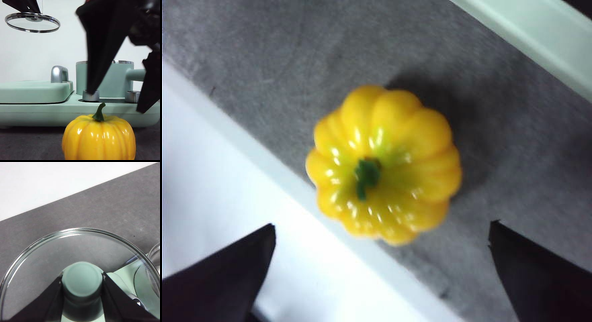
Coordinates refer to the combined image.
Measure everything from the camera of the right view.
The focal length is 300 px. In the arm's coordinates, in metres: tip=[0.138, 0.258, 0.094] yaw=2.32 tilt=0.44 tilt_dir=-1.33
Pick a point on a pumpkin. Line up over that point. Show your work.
Pumpkin: at (386, 166)
Going straight down, the gripper lands at: (398, 219)
Offset right in the picture ~ -0.007 m
Offset up in the picture ~ 0.024 m
Picture right, in the arm's axes = (cos(yaw), sin(yaw)) = (cos(2.32), sin(2.32)) = (-0.681, 0.732)
Picture up, in the arm's axes = (-sin(yaw), cos(yaw)) = (-0.732, -0.681)
Move = offset right * picture right + offset up * picture up = -0.007 * (-0.681, 0.732) + 0.024 * (-0.732, -0.681) = (-0.013, -0.021) m
Goal = tip + move = (0.138, 0.258) + (-0.013, -0.021) = (0.125, 0.237) m
Length of the move = sqrt((-0.013)**2 + (-0.021)**2) = 0.025 m
Already lined up (within 0.02 m)? 0.025 >= 0.02, so no
